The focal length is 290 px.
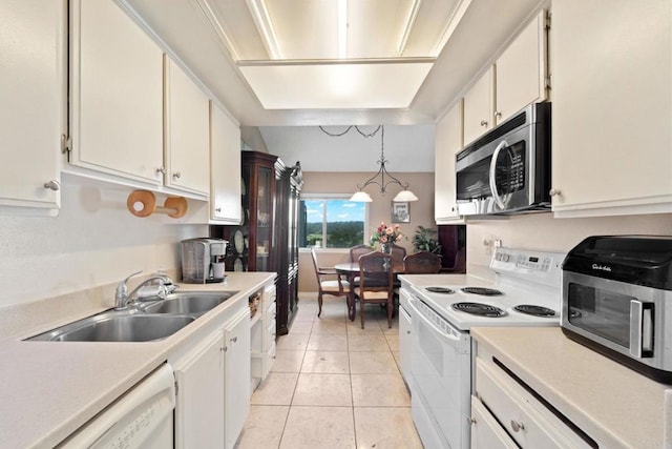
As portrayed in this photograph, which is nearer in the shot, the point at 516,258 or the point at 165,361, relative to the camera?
the point at 165,361

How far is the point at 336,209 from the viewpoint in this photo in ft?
18.9

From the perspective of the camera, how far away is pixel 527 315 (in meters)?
1.28

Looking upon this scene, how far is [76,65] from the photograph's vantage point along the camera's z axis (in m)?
0.96

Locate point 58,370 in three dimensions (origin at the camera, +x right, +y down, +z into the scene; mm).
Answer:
(-763, 401, 786)

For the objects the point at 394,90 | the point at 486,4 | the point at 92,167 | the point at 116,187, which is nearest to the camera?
the point at 92,167

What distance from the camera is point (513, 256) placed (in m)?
1.73

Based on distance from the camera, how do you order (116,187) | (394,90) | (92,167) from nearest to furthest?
1. (92,167)
2. (116,187)
3. (394,90)

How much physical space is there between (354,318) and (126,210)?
125 inches

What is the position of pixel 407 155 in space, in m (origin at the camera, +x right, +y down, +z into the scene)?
(1.30, -1.26, 5.18)

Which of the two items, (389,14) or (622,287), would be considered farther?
(389,14)

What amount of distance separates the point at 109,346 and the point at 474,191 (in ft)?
6.10

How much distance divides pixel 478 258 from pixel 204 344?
2.02 metres

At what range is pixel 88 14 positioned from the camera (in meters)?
1.01

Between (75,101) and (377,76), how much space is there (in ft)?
5.47

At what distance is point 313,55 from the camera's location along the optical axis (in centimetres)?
193

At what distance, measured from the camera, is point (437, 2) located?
1436 millimetres

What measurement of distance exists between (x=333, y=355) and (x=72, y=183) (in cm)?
255

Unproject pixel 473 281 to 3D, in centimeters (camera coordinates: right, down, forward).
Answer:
(106, 44, 220)

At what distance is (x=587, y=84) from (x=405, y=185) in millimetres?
4689

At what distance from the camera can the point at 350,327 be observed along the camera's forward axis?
3.81 m

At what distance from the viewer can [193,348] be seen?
117 centimetres
